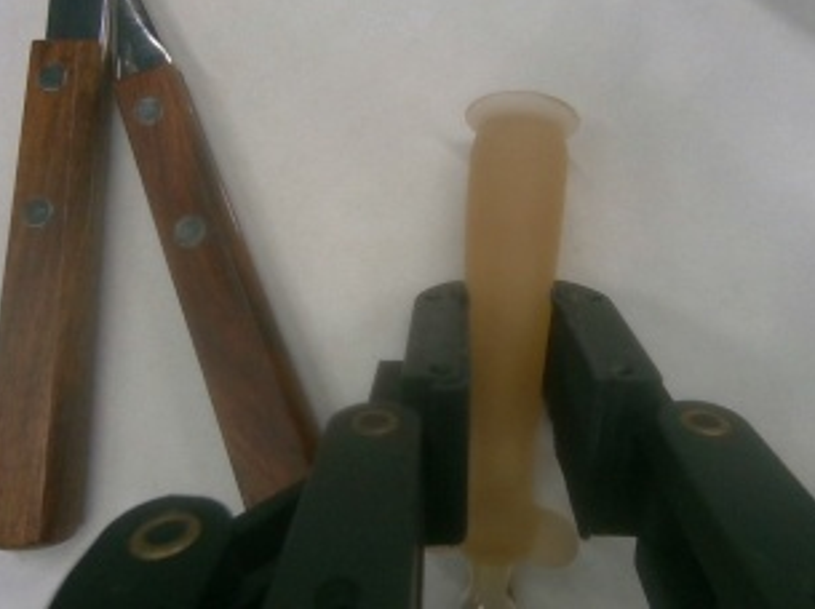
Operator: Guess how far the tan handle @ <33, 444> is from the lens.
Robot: It's 10.3 centimetres away.
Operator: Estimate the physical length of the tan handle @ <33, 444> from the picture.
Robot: It's about 9.6 centimetres long.
